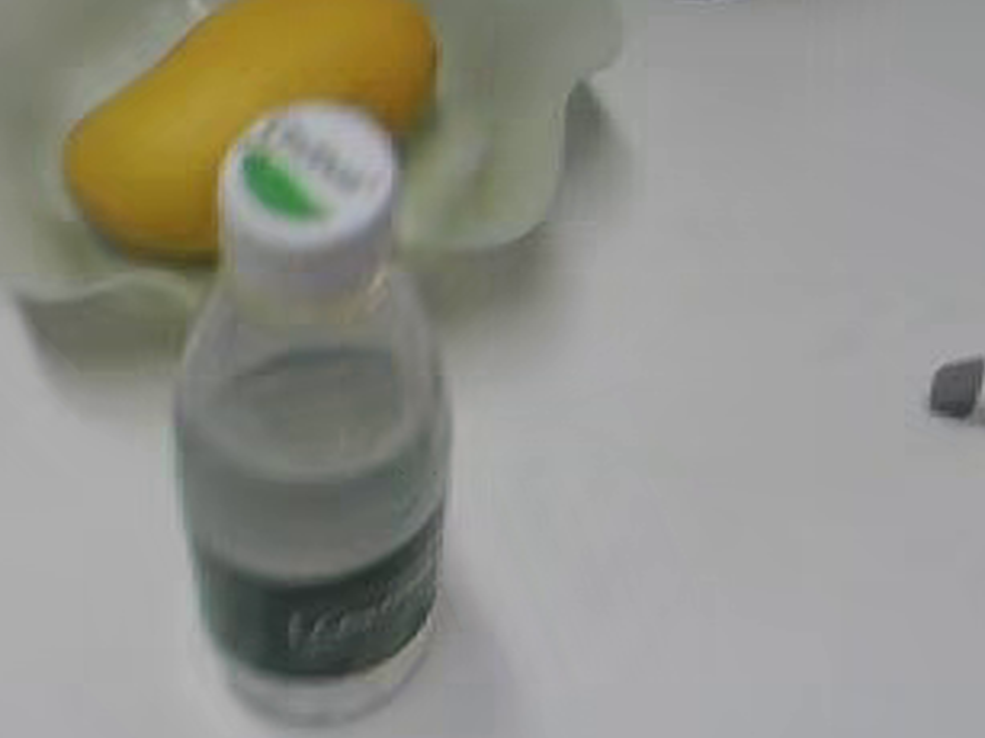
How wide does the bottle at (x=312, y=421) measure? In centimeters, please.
My estimate is 5.6 cm.
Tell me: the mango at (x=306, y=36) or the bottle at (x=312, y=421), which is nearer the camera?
The bottle is closest.
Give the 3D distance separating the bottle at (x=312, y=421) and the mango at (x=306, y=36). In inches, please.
Around 7.7 in.
